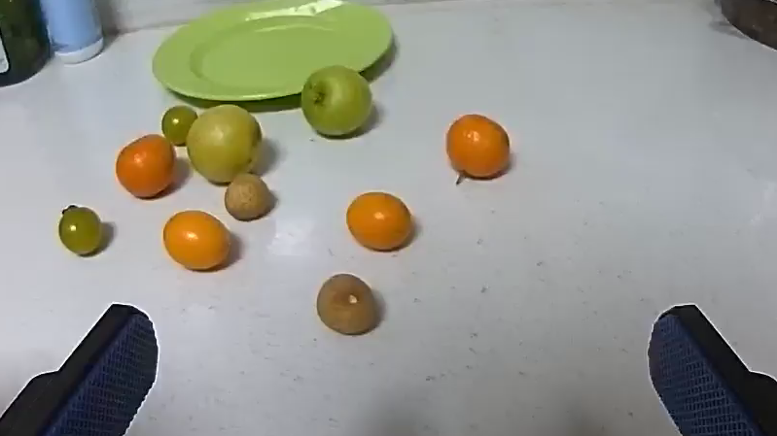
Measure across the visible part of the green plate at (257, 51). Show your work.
Actual size ≈ 21.7 cm
Edge pixels: (153, 66), (391, 32)
Size in the image = sqrt((391 - 153)^2 + (66 - 32)^2) = 240 px
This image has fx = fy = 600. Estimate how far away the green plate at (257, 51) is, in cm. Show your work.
Depth = focal length * actual size / size in the image = 600 * 21.7 / 240 = 54.2 cm
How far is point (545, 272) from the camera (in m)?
0.306
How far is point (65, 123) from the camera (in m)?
0.454
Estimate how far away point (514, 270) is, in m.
0.308
